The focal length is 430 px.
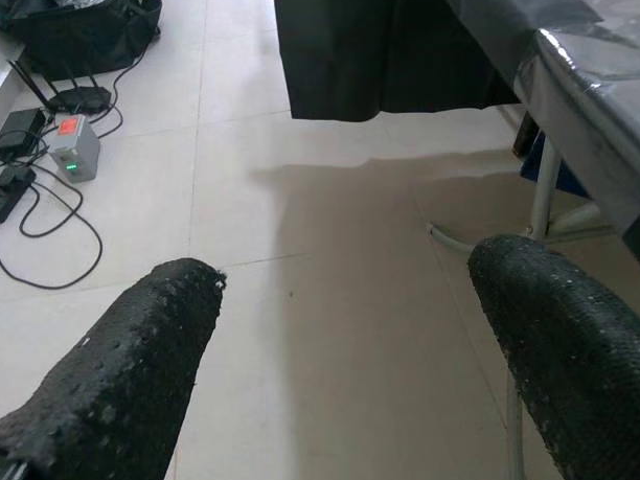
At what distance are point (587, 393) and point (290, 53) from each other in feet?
2.774

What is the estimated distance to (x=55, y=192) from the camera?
1.150m

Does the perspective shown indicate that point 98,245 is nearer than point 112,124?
Yes

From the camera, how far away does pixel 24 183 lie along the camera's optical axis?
1163 millimetres

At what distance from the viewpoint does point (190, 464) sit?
736mm

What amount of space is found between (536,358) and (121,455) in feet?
0.226

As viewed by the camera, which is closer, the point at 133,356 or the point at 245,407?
the point at 133,356

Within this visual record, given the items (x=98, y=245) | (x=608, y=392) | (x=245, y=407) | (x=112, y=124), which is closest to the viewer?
(x=608, y=392)

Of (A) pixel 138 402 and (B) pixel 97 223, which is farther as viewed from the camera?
(B) pixel 97 223

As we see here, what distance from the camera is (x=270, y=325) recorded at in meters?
0.877

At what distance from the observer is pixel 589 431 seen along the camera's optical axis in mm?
65

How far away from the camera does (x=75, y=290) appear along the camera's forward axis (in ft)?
3.102

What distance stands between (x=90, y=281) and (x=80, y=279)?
2.9 cm

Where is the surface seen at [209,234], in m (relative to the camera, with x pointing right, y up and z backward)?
(-0.262, 0.009, -1.006)

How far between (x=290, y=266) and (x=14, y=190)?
79.8 centimetres

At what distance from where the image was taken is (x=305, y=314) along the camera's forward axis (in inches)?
34.86

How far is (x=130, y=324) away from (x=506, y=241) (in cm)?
7.9

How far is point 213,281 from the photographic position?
98 millimetres

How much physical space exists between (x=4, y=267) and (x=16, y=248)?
55 millimetres

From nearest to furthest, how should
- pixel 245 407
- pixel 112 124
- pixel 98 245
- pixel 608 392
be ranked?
pixel 608 392, pixel 245 407, pixel 98 245, pixel 112 124

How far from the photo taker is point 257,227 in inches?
39.62

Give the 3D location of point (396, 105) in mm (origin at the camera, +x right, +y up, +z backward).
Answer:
(150, 267, -858)

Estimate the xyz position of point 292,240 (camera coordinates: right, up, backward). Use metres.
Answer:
(-0.068, -0.003, -0.998)
